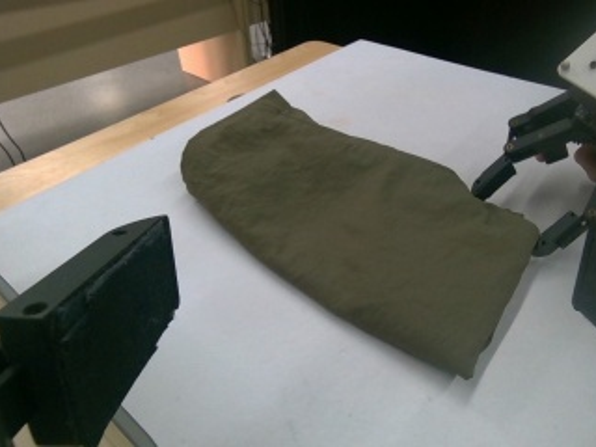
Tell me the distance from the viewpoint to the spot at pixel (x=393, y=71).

~55.6 cm

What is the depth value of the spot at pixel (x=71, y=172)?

~44.6 cm

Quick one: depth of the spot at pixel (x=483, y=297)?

~24.2 cm

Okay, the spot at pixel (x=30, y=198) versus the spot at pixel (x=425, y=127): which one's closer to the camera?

the spot at pixel (x=30, y=198)

